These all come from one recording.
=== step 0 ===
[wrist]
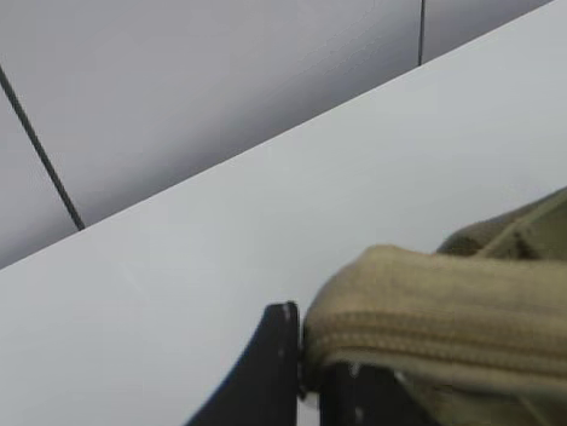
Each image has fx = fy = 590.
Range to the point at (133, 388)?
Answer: 0.347 metres
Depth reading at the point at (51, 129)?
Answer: 0.459 metres
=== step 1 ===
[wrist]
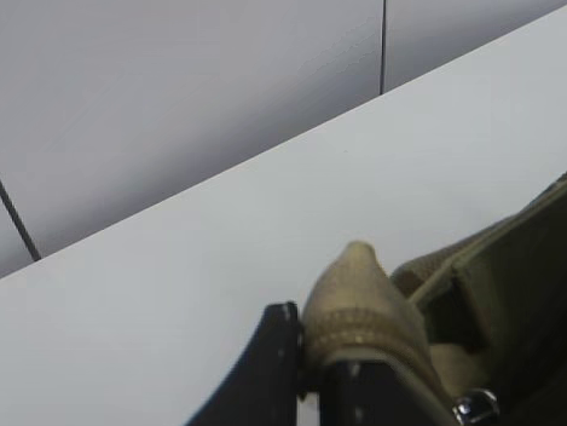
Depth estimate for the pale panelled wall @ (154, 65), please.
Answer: 0.478 metres
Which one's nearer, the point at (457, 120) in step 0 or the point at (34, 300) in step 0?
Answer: the point at (34, 300) in step 0
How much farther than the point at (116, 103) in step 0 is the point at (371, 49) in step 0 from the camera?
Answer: 0.117 metres
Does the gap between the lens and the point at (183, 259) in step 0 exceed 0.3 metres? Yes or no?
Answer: yes
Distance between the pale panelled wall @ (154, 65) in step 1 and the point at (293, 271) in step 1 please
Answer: 0.202 metres
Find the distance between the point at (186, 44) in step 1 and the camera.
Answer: 0.485 metres
